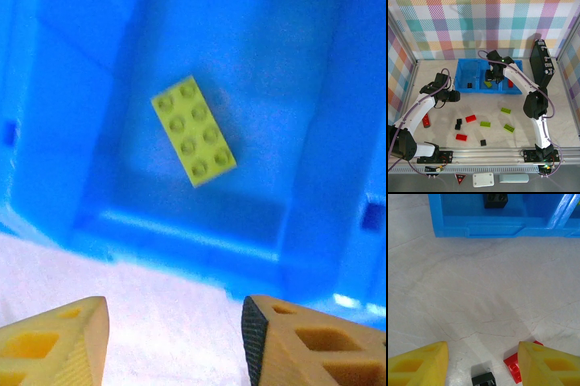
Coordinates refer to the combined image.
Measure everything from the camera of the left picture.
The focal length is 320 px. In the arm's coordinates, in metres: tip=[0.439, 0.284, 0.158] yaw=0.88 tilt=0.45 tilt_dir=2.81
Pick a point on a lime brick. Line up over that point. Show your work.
Lime brick: at (193, 130)
Spot straight below the gripper: (207, 236)
Offset right in the picture ≈ -0.006 m
Offset up in the picture ≈ 0.072 m
Picture right, in the arm's axes = (cos(yaw), sin(yaw)) = (cos(0.88), sin(0.88)) = (0.637, 0.771)
Picture up, in the arm's axes = (-sin(yaw), cos(yaw)) = (-0.771, 0.637)
Move = offset right * picture right + offset up * picture up = -0.006 * (0.637, 0.771) + 0.072 * (-0.771, 0.637) = (-0.059, 0.041) m
New position = tip + move = (0.439, 0.284) + (-0.059, 0.041) = (0.380, 0.325) m
Length of the move = sqrt((-0.059)^2 + 0.041^2) = 0.072 m
Lined up already (within 0.02 m)? 0.072 >= 0.02, so no
